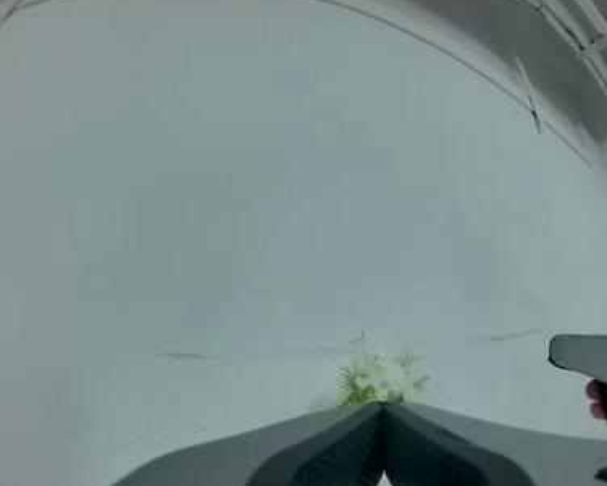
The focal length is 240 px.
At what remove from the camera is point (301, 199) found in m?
0.579

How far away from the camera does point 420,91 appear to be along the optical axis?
77.1 centimetres

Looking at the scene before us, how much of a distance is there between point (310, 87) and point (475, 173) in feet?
2.015

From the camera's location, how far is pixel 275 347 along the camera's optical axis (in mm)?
475

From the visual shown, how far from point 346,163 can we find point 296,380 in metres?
0.526

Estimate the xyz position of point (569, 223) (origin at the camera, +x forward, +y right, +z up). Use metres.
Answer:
(0.770, 1.323, 0.158)

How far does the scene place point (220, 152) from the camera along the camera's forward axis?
1.917 ft

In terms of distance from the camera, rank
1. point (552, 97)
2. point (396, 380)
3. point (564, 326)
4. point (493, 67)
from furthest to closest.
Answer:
point (552, 97), point (493, 67), point (564, 326), point (396, 380)

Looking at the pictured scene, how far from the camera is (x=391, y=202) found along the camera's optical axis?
0.614 metres

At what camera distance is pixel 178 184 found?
21.65 inches

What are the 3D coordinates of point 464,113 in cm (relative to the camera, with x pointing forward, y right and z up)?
(79.3, 59.9, 55.5)

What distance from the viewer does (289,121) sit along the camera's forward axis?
63.5 centimetres

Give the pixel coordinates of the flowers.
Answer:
[378,377]

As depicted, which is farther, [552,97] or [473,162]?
[552,97]

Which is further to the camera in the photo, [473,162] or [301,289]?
[473,162]

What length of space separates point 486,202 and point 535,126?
89.8cm

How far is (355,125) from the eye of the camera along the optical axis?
2.195 ft

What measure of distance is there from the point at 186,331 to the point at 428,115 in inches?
37.01
